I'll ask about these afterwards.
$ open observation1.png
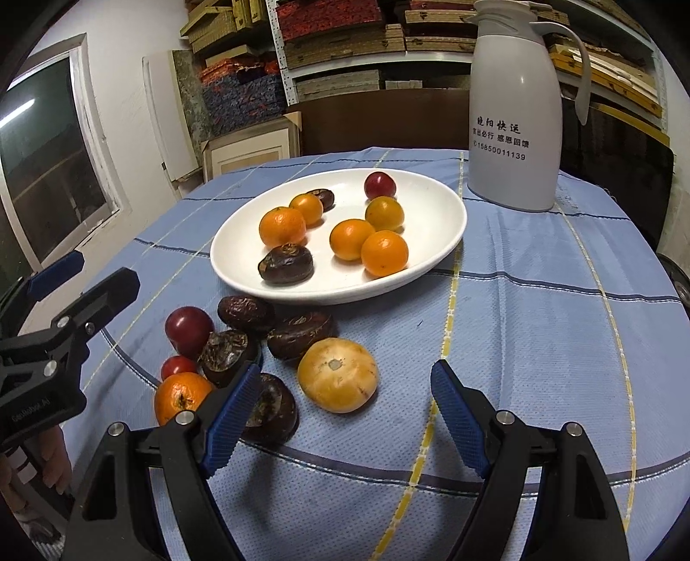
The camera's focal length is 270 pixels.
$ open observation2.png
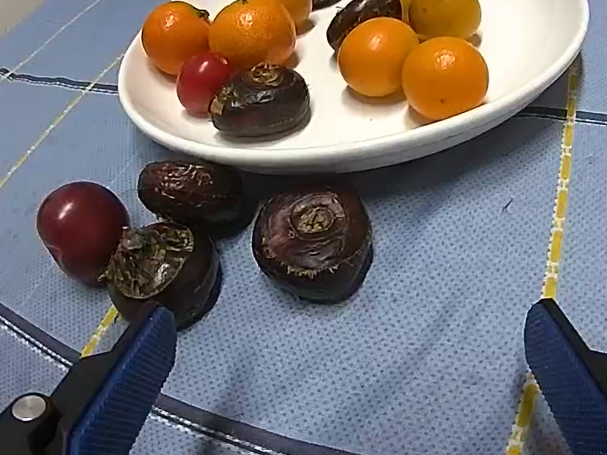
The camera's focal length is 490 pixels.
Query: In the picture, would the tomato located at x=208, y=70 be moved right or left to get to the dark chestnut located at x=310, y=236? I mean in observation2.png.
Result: Right
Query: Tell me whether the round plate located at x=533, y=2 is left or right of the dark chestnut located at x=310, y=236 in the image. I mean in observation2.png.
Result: Right
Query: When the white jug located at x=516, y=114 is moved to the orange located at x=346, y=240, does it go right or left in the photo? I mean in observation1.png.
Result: Left
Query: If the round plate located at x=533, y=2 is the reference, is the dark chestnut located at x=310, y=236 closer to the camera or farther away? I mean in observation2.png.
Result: Closer
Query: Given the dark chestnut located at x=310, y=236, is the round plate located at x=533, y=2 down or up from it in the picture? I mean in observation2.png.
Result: Up
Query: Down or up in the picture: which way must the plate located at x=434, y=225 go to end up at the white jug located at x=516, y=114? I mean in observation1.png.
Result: Up
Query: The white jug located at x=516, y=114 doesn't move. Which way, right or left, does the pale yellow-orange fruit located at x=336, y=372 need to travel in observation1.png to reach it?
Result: Right
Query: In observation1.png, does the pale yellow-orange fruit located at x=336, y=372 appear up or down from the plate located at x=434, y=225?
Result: Down
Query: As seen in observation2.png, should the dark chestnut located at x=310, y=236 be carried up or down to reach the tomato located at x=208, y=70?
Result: Up
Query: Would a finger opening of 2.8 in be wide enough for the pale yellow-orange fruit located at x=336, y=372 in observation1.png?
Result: Yes
